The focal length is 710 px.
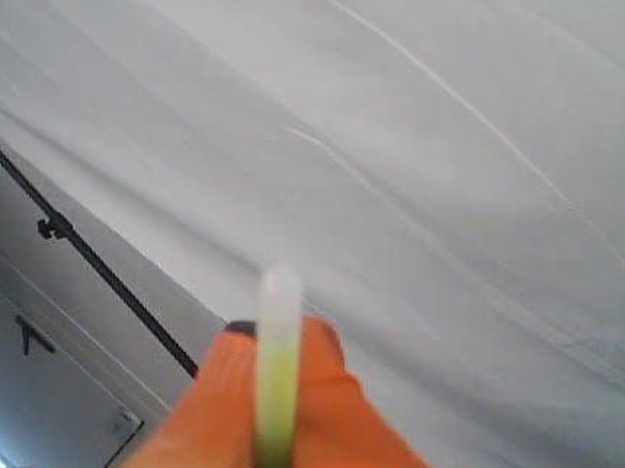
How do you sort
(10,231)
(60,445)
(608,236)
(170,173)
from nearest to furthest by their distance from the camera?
1. (608,236)
2. (170,173)
3. (10,231)
4. (60,445)

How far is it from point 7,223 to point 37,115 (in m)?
0.467

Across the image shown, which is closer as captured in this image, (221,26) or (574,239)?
(574,239)

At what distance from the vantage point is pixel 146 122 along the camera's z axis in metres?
0.993

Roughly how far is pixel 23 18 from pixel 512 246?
74.4 centimetres

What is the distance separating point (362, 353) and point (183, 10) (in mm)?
522

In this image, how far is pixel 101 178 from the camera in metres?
1.108

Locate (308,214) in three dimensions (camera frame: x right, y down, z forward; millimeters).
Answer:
(-5, -26, 938)

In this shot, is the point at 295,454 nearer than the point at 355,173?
Yes

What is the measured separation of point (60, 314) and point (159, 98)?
89.1 cm

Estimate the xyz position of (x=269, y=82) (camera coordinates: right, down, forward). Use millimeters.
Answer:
(-52, -183, 851)

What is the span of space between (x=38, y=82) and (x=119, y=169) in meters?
0.181

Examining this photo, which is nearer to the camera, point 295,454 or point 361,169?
point 295,454

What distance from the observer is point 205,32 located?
0.857 m

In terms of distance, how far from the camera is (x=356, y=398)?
92mm

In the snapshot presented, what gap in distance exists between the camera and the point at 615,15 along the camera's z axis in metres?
0.633

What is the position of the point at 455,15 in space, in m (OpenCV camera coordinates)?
(0.140, -0.214, 0.698)

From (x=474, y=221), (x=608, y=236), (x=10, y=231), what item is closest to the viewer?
(x=608, y=236)

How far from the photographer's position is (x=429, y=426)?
1032 millimetres

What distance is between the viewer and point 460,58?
721 millimetres

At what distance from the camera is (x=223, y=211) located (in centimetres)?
101.3

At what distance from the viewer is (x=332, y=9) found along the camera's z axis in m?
0.758

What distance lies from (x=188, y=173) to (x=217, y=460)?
0.951 metres
